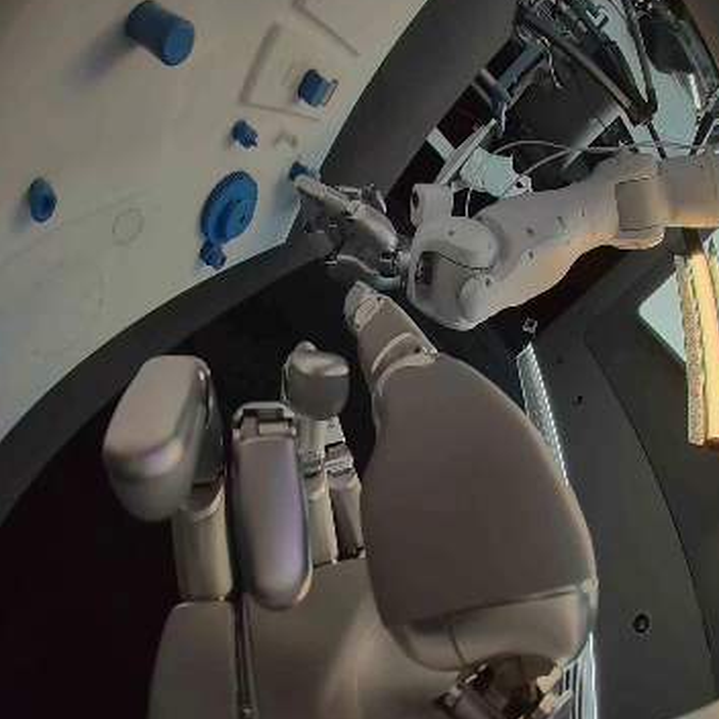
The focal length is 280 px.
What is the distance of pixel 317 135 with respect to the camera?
280 mm

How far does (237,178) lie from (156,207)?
2.95 inches

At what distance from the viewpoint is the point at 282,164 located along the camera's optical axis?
26.8 cm

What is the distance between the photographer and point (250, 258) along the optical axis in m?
0.357

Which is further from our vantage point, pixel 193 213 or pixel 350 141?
pixel 350 141

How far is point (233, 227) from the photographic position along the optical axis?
237 mm

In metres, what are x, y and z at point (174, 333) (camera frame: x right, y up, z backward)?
(-0.224, 0.029, -0.296)

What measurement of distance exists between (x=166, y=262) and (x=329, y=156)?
0.235m

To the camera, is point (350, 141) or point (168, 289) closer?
point (168, 289)

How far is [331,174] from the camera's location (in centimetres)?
38.8

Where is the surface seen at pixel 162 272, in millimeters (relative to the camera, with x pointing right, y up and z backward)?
(-176, 66, -211)

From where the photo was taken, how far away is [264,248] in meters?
0.368

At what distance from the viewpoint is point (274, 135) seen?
224 mm

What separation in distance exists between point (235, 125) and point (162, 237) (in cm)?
9.0

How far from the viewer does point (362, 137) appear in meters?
0.374

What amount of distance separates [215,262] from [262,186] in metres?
0.081

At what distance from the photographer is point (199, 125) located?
0.148m

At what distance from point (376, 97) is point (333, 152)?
0.275 feet

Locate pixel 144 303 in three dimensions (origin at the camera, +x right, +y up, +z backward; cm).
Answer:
(-19.6, 4.5, -20.9)

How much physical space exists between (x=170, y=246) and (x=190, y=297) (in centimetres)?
9.0
